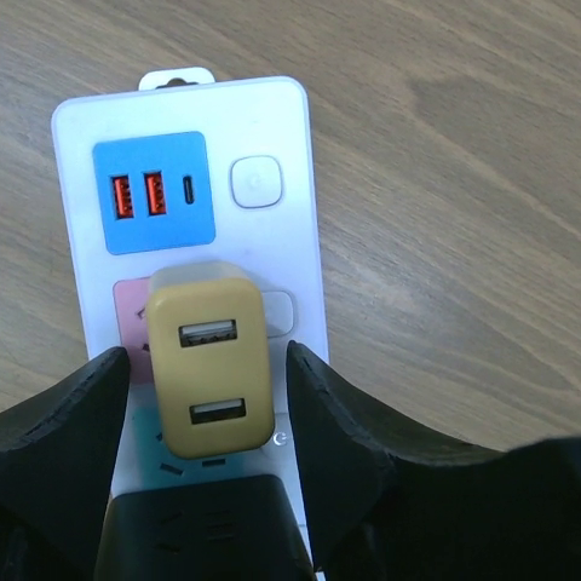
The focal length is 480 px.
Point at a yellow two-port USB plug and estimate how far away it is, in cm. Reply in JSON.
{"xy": [208, 375], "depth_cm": 12.8}
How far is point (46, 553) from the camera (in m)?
0.080
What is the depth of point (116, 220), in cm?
14.6
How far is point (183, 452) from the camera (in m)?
0.131
